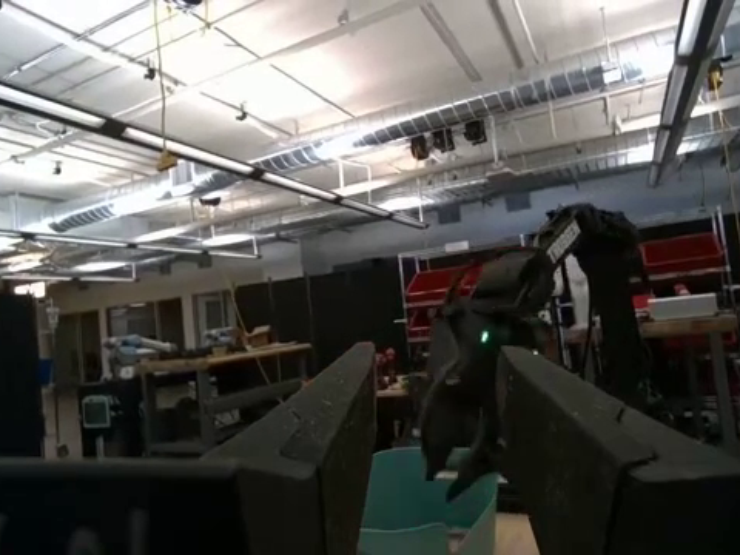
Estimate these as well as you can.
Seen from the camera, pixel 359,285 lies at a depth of 4.65 m.
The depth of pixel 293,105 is 3.82 m.
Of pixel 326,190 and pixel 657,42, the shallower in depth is pixel 657,42.
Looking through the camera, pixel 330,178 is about 4.90 m away.
